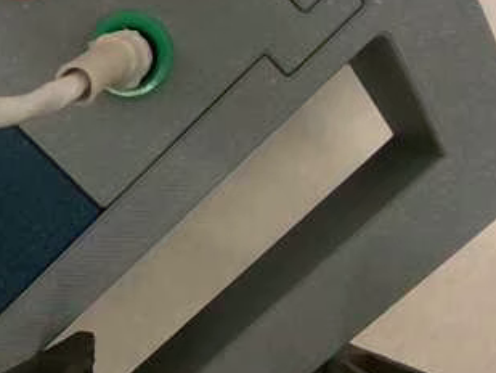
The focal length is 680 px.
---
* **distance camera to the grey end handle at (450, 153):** 0.11 metres
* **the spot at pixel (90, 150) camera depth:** 0.11 metres
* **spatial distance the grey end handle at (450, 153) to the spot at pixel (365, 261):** 0.02 metres
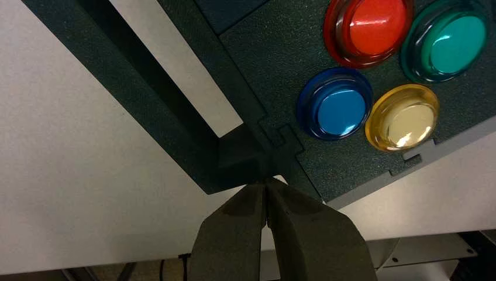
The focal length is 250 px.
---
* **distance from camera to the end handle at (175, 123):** 0.11 metres
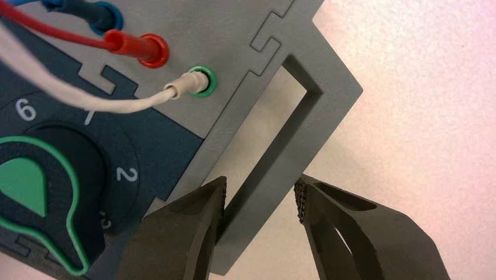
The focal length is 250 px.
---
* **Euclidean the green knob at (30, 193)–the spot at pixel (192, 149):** 0.07 metres
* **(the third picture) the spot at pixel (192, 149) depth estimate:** 0.11 metres
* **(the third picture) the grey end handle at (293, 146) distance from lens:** 0.11 metres
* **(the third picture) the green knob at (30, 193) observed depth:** 0.10 metres
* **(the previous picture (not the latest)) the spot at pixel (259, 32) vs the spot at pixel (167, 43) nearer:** the spot at pixel (259, 32)
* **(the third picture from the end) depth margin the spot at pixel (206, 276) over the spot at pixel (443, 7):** 0.11 metres
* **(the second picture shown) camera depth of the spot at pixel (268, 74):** 0.10 metres
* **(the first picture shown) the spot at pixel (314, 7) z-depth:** 0.10 metres
